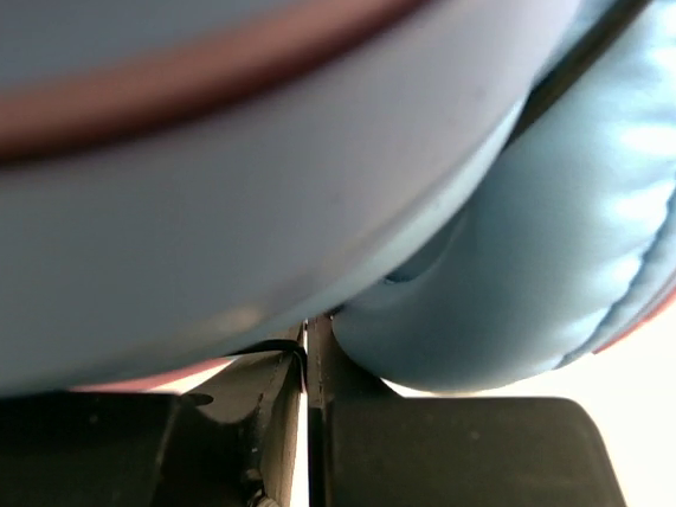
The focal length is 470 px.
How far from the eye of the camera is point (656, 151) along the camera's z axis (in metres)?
0.06

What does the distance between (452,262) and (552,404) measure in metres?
0.04

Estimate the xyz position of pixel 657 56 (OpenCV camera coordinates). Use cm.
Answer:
(4.0, -2.5, 5.9)

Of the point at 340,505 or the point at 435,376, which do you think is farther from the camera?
the point at 435,376

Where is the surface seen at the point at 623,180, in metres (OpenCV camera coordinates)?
(0.038, -0.010, 0.063)

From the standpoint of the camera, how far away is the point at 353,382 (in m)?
0.09

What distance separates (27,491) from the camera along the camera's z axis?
30 mm

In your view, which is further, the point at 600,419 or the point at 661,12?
the point at 661,12

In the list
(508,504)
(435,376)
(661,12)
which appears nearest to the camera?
(508,504)

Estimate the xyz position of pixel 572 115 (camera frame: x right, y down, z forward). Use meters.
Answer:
(0.031, -0.018, 0.062)

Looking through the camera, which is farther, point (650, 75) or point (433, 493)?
point (650, 75)

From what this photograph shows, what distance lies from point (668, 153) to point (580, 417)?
46mm

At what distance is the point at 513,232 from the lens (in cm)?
6.6

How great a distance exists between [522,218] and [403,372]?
0.114ft

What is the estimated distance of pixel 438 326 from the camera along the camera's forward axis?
0.07 metres

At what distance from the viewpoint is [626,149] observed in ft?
0.20

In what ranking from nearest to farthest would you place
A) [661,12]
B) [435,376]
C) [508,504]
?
[508,504], [661,12], [435,376]

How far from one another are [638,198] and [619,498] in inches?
1.81

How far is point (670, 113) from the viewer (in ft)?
0.20

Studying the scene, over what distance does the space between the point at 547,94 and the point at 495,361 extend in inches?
1.58

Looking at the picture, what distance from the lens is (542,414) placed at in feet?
0.11

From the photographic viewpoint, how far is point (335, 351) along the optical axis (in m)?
0.10

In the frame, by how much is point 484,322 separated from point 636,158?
30 millimetres
